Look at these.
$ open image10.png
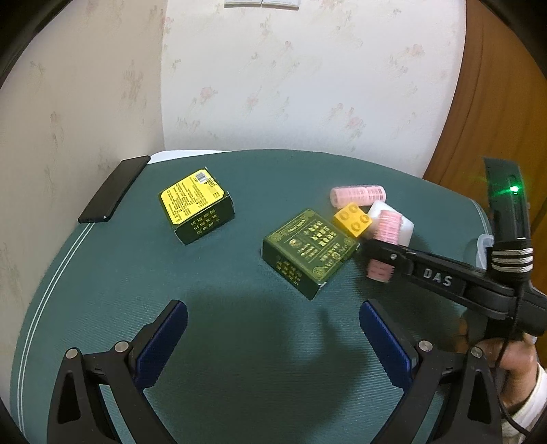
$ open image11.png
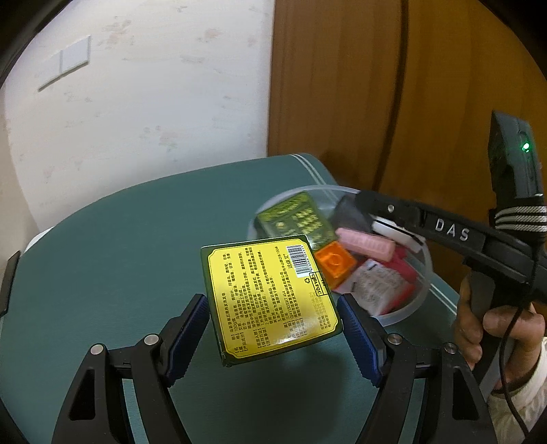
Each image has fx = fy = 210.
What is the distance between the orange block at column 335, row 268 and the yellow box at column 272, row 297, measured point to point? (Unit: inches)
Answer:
About 4.4 inches.
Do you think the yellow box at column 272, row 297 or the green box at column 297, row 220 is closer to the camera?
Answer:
The yellow box.
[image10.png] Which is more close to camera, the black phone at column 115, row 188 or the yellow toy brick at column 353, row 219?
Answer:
The yellow toy brick.
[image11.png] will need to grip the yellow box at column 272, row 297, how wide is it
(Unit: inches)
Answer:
About 2.3 inches.
